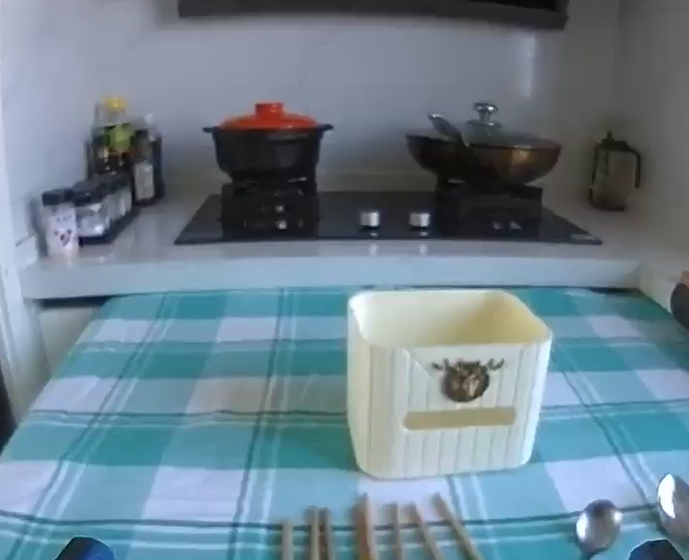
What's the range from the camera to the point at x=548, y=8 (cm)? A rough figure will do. 128cm
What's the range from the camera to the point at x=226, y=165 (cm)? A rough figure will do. 114cm
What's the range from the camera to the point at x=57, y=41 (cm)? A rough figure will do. 102cm
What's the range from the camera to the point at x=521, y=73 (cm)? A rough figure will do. 141cm
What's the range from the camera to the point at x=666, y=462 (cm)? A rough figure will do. 51cm
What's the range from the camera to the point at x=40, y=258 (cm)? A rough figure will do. 94cm
